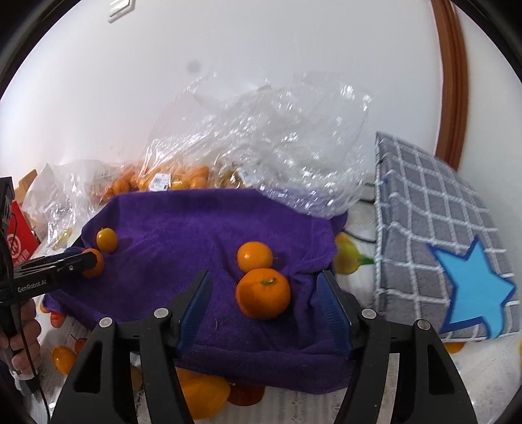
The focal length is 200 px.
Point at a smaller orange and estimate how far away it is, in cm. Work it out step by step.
Pixel: (254, 256)
Edge pixels: (236, 259), (271, 252)
Span in the image = sqrt((271 - 236)**2 + (259 - 252)**2) = 36 px
True span ~ 3.4 cm
Depth = focal length * true span / span in the image = 200 * 3.4 / 36 = 18.9 cm
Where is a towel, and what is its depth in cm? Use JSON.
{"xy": [183, 222], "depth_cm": 26.5}
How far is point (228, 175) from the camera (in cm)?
30.5
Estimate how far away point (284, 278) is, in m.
0.151
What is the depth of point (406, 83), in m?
0.284
